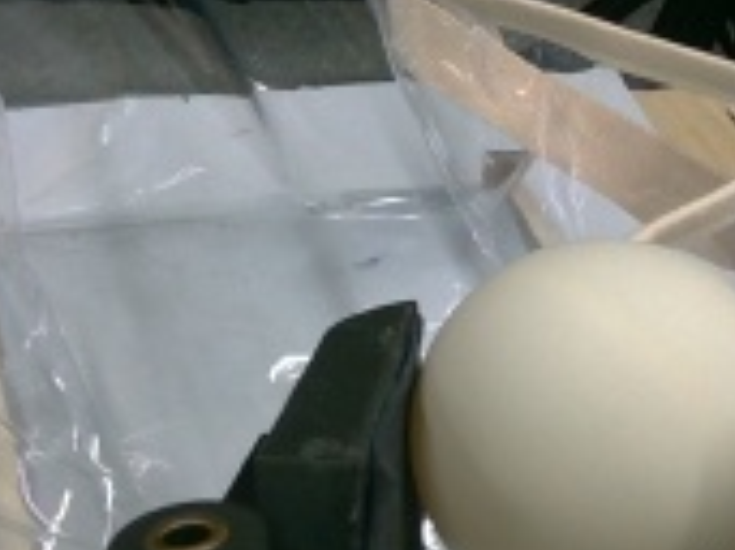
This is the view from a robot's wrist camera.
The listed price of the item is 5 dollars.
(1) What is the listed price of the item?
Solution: The listed price of the item is 5 dollars.
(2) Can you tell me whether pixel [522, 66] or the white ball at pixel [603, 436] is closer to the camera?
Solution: the white ball at pixel [603, 436]
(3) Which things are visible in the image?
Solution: Rounded off-white object, dark gripper finger, clear plastic
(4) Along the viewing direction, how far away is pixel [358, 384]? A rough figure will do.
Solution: roughly 9cm
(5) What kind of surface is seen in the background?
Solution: A pale surface covered with clear plastic
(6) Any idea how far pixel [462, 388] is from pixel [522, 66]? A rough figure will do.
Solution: roughly 23cm
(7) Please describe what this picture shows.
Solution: A dark gripper finger is beside a smooth, rounded, off-white object, with crinkled transparent plastic over a pale surface behind them.
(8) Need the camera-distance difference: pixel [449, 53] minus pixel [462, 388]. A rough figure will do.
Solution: roughly 23cm
